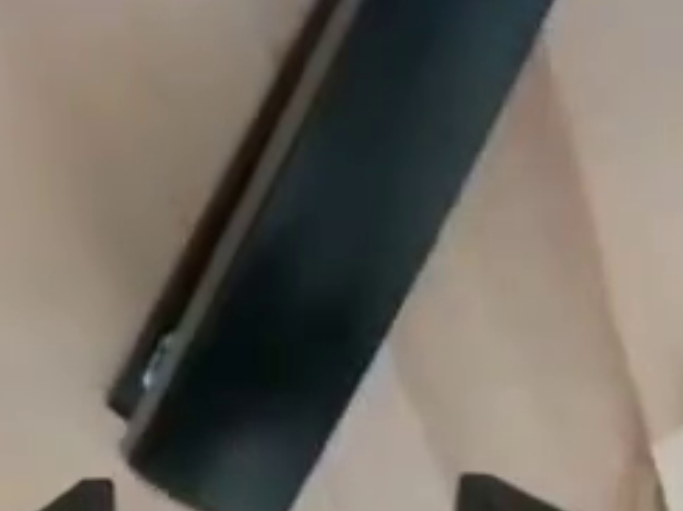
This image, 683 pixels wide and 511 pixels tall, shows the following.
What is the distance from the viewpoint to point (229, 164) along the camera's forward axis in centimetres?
18.5

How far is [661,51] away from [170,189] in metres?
0.10

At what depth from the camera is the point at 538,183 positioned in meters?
0.20

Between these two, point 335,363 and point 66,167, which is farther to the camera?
point 66,167

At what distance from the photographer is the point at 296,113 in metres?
0.15

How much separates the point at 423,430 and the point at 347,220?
7.4 cm

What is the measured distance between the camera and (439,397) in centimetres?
20.3

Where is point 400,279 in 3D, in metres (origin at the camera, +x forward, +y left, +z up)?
(0.151, -0.009, -0.004)

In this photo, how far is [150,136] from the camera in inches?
7.13

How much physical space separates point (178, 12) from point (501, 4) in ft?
0.21

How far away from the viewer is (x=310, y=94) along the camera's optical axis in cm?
14.9

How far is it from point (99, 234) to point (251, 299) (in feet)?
0.17

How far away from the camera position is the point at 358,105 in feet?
0.48

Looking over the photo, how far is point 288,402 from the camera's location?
14.8 cm

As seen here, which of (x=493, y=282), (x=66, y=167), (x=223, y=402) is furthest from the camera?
(x=493, y=282)

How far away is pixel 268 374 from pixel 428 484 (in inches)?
2.93

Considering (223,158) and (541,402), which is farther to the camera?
(541,402)

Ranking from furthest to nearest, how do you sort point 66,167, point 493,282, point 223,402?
point 493,282
point 66,167
point 223,402

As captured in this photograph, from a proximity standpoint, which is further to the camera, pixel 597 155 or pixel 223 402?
pixel 597 155

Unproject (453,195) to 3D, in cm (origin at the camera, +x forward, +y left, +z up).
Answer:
(15.3, -1.7, 0.9)

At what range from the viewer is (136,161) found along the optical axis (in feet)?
0.60

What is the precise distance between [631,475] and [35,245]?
14.2 cm

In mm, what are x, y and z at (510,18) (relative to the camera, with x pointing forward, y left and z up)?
(148, -25, 35)
